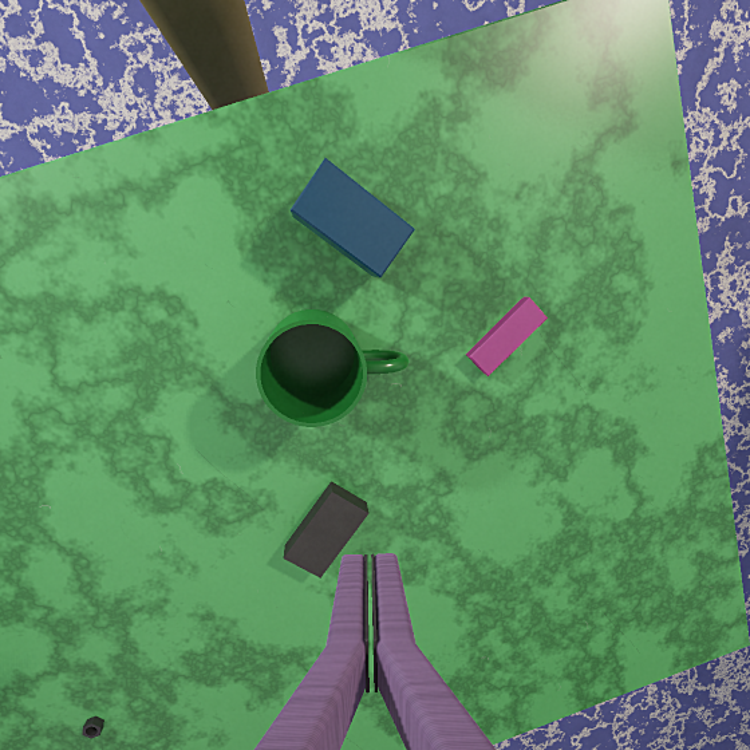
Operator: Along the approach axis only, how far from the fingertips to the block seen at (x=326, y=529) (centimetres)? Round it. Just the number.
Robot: 26
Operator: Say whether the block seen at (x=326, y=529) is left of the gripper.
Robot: Yep
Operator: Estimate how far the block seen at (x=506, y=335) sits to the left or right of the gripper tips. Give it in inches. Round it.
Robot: right 5
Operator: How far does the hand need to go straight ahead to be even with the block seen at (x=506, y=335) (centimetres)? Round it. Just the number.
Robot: 29
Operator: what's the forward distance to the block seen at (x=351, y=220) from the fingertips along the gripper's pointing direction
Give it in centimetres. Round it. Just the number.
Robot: 24
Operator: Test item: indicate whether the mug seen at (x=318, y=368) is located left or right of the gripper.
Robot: left
